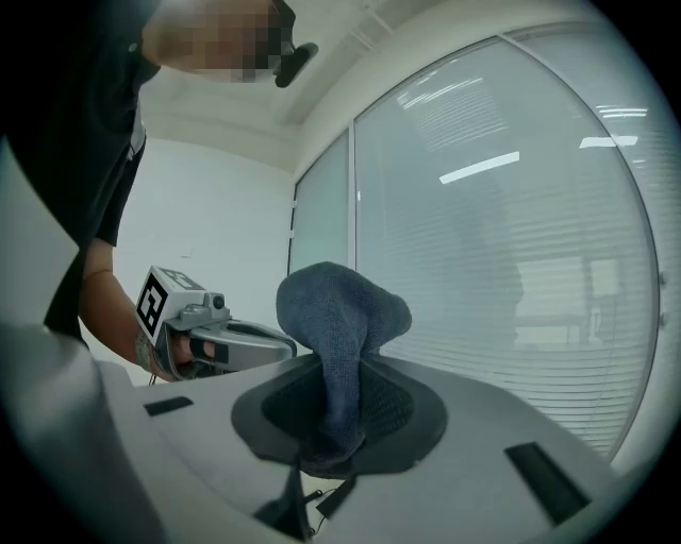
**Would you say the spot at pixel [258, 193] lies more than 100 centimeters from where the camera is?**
yes

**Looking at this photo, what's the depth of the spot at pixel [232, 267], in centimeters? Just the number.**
121

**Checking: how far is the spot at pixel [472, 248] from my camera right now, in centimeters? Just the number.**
39

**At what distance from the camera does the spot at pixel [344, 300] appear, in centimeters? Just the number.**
10

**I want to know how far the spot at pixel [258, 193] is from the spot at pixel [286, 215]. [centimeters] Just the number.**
35

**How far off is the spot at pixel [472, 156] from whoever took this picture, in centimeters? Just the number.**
37

